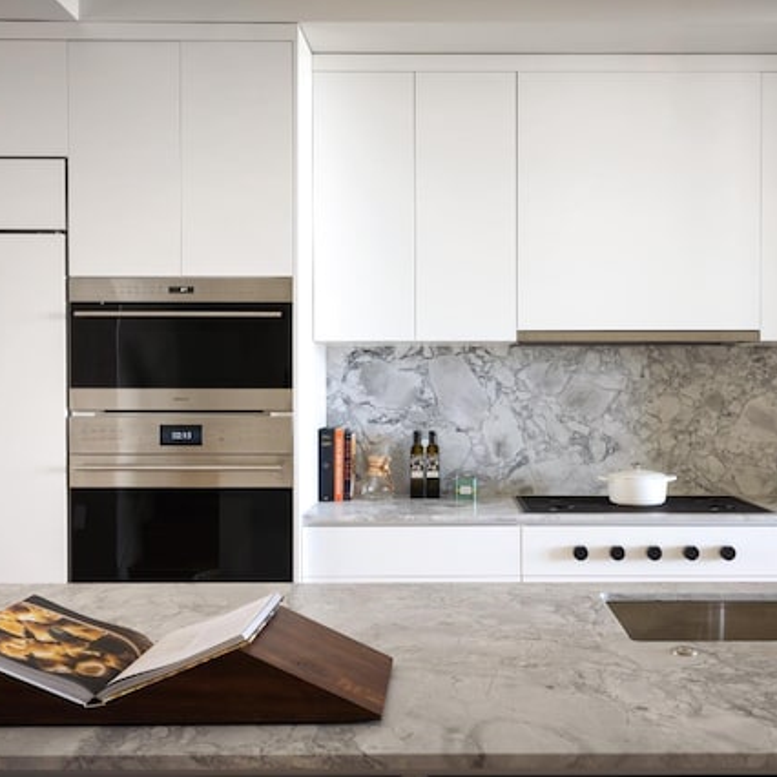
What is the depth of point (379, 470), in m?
3.60
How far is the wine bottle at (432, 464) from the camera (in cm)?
348.6
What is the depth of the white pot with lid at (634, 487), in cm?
323.6
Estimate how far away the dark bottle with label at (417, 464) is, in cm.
349.4
